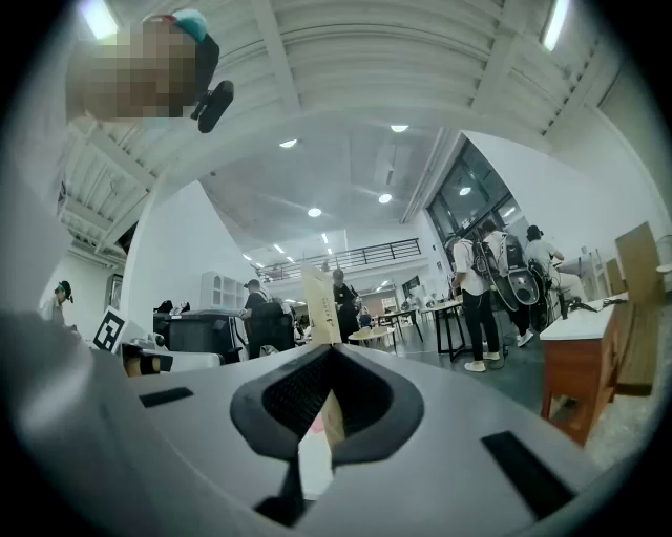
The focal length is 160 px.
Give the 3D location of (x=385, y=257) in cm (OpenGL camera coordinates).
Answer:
(223.0, 32.5, -664.7)

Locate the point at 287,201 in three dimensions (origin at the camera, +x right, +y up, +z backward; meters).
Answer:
(-1.775, 2.375, -5.572)

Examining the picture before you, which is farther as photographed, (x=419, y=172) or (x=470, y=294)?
(x=419, y=172)

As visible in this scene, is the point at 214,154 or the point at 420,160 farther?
the point at 420,160

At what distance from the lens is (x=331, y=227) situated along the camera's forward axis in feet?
23.67

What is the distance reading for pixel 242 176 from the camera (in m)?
4.26

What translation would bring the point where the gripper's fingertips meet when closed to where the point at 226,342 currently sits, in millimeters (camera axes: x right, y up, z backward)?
(-944, -630, -1041)

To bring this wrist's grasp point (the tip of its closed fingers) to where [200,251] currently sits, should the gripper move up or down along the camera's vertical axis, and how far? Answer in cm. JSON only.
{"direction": "up", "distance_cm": 29.9}

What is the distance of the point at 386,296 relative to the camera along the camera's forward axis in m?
7.20

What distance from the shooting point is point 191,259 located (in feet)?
6.86

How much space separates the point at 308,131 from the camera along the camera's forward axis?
1.13 meters

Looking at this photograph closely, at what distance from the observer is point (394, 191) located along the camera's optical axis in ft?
18.00

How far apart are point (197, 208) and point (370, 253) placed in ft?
19.99

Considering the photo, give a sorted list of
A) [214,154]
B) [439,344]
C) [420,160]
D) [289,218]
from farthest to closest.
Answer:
[289,218] > [420,160] > [439,344] > [214,154]

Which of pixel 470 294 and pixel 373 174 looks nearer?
pixel 470 294

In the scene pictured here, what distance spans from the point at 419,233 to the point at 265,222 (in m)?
6.75

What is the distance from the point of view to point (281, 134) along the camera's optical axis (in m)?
1.11

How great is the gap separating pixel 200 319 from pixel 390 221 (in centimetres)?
766.9

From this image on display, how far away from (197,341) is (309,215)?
6070 millimetres

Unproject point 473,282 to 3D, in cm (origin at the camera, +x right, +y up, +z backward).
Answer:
(147.1, -18.9, -135.5)

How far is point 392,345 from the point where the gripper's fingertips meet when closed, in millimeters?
3861

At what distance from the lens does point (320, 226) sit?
7.08 m

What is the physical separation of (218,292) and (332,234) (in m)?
5.78

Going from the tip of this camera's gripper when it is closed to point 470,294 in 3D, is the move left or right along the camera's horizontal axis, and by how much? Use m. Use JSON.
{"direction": "right", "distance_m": 1.454}

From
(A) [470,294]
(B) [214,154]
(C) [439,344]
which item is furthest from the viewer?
(C) [439,344]

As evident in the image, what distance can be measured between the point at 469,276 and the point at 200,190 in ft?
14.93

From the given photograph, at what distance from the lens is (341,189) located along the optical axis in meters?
5.28
